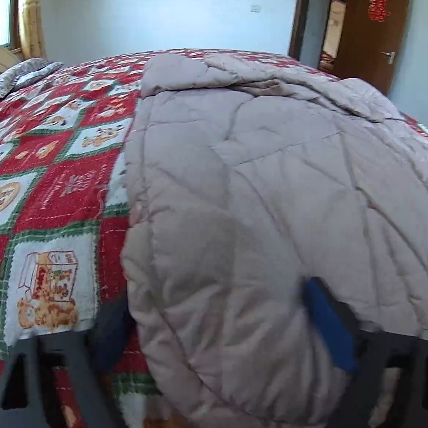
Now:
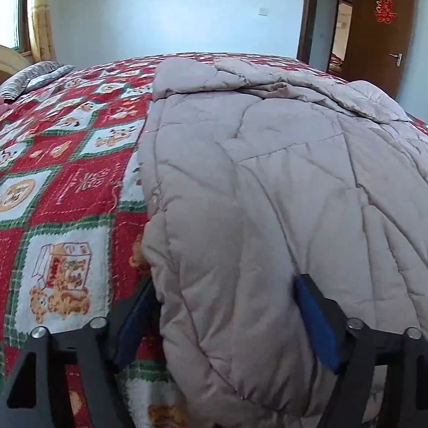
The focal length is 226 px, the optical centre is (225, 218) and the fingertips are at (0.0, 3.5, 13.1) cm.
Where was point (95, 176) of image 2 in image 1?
[81, 178]
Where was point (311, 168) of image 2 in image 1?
[309, 171]
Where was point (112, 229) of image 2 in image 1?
[98, 237]
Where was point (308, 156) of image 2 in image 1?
[305, 158]
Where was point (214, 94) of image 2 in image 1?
[205, 91]
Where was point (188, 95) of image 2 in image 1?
[177, 93]
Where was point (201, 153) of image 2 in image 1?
[190, 155]
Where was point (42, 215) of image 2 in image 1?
[27, 221]
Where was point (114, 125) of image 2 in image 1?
[101, 124]
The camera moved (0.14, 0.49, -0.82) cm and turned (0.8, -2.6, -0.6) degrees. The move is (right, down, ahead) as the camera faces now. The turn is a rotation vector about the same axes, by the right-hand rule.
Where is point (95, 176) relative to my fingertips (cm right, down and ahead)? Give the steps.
Same point in image 1: (81, 178)
Lens distortion: too large to triangulate
Depth by eye ≈ 18.2 cm
Right of the camera ≈ -12.0 cm
Down from the camera ≈ -3.9 cm
Offset = (right, down, depth) − fingertips = (-12.0, -3.9, 18.2) − (0.0, 3.5, 13.1) = (-12.0, -7.4, 5.1) cm
Between the fingers? no
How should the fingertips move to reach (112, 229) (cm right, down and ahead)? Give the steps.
Same point in image 1: (98, 237)
Lens distortion: too large to triangulate
Depth by eye ≈ 14.2 cm
Right of the camera ≈ -7.8 cm
Down from the camera ≈ 0.8 cm
Offset = (right, down, depth) − fingertips = (-7.8, 0.8, 14.2) − (0.0, 3.5, 13.1) = (-7.8, -2.7, 1.1) cm
Between the fingers? no
